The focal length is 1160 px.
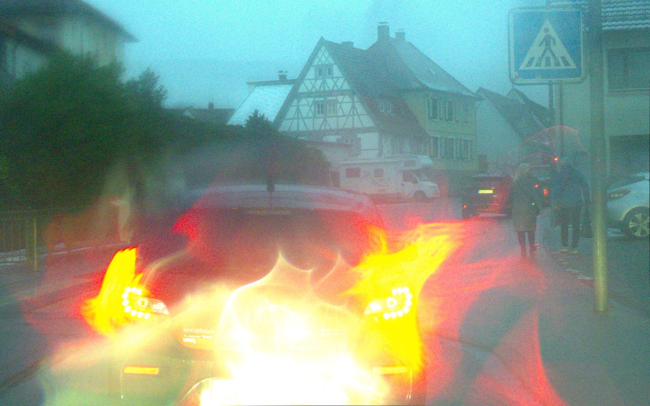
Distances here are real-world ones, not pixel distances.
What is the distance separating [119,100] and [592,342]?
21131 millimetres

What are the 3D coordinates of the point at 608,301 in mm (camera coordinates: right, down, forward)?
(2994, 1068, 12144)

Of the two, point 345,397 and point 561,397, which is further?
point 561,397

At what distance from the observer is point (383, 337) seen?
554cm

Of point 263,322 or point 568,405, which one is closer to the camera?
point 263,322

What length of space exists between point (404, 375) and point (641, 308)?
7.60 m

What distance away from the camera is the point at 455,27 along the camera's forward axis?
40.6ft

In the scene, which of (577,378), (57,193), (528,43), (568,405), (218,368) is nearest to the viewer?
(218,368)

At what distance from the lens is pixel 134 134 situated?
1158 inches

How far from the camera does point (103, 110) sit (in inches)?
1145

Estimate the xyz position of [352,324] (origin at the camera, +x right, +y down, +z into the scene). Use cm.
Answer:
(14, 60, 555)

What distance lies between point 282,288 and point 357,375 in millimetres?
549

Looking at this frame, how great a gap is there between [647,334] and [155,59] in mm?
22086

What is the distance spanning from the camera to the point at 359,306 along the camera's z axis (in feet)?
18.3

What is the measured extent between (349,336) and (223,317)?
1.98 ft

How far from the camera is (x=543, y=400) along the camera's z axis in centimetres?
819

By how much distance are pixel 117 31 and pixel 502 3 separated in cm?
5049

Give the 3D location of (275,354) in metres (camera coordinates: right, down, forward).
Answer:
(-0.22, 0.73, 5.48)

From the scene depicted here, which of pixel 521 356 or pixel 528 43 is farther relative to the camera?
pixel 528 43

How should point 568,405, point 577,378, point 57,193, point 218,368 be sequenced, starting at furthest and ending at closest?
point 57,193, point 577,378, point 568,405, point 218,368

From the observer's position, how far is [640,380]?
8.49 meters

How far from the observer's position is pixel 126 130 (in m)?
29.4

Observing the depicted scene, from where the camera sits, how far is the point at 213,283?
559cm
